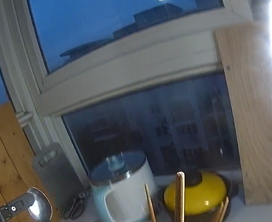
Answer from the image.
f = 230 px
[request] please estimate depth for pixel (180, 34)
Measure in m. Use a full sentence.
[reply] Pixel (180, 34) appears at a camera distance of 0.506m.
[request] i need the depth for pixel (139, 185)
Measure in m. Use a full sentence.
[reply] Pixel (139, 185) is at a depth of 0.552m.
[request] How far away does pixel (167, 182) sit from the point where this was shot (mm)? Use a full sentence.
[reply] Pixel (167, 182) lies at roughly 679mm from the camera.
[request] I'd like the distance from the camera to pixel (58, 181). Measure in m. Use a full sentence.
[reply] The z-distance from the camera to pixel (58, 181) is 0.780m.
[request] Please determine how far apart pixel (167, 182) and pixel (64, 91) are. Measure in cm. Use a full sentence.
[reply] The straight-line distance between pixel (167, 182) and pixel (64, 91) is 43.8cm.
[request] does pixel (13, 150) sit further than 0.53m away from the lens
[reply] yes
